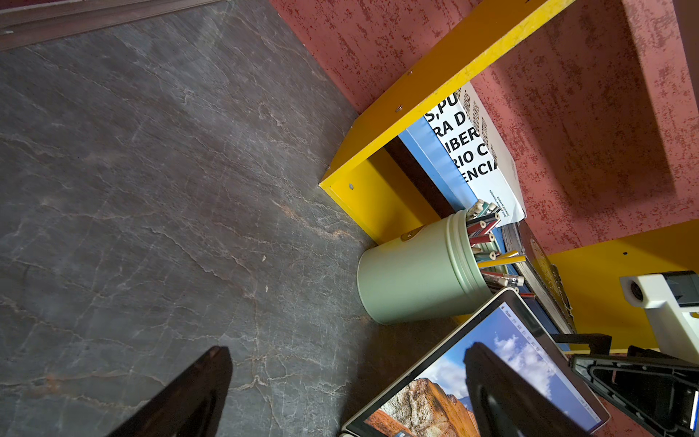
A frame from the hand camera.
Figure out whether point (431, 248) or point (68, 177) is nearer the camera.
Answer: point (68, 177)
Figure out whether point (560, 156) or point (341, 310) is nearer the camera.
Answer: point (341, 310)
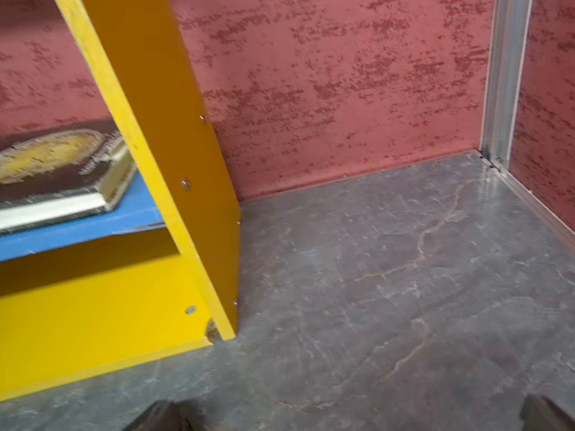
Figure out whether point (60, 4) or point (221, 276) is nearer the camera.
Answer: point (60, 4)
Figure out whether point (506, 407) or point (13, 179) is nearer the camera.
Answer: point (506, 407)
